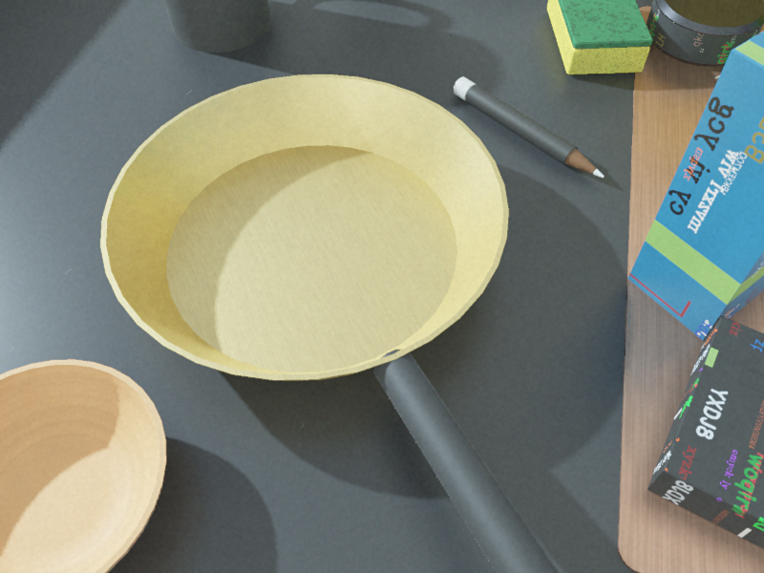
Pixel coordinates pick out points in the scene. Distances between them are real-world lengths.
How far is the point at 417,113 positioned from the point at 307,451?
0.780 ft

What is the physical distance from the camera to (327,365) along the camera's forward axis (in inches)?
15.85

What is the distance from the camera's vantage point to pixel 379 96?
488mm

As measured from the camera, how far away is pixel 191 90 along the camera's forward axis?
1.814 ft

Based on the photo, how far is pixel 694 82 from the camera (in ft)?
1.801

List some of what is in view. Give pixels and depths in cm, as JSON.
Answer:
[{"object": "pan", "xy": [322, 254], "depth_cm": 45.0}]

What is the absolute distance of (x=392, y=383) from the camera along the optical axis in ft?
1.152

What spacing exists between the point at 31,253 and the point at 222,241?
125 mm

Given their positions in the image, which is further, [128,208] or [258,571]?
[128,208]

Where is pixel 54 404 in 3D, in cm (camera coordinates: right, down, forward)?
(-17.6, 6.3, 37.9)

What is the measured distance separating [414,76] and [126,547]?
399mm

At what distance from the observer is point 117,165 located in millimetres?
505

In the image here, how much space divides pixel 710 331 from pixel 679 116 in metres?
0.199

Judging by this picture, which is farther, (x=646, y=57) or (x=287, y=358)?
(x=646, y=57)

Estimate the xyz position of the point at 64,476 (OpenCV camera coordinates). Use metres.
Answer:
(-0.164, 0.098, 0.366)

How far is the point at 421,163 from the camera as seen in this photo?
0.486 metres

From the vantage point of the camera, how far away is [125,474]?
36.5 centimetres

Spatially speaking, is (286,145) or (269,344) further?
(286,145)
